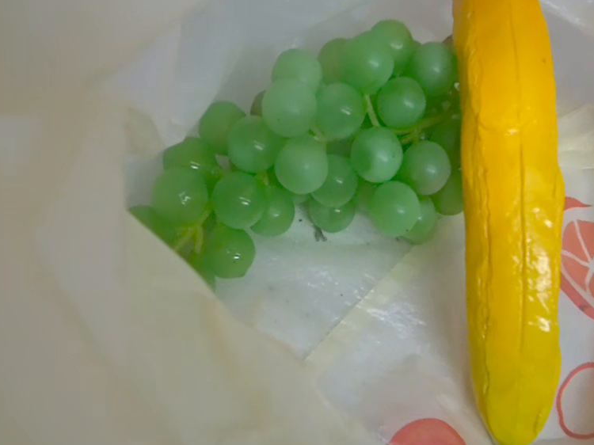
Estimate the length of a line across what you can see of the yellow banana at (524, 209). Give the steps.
Actual size ≈ 3.3 cm
Endpoints: (464, 213), (562, 208)
Size in pixels = √((562 - 464)² + (213 - 208)²) = 98 px
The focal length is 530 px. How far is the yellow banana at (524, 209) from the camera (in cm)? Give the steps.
Distance from the camera = focal length · actual size / size in pixels = 530 · 3.3 / 98 = 17.8 cm
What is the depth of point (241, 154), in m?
0.17
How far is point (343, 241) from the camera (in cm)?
21.9
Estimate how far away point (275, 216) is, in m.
0.18
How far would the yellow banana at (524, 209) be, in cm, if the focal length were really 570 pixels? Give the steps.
Distance from the camera = focal length · actual size / size in pixels = 570 · 3.3 / 98 = 19.2 cm
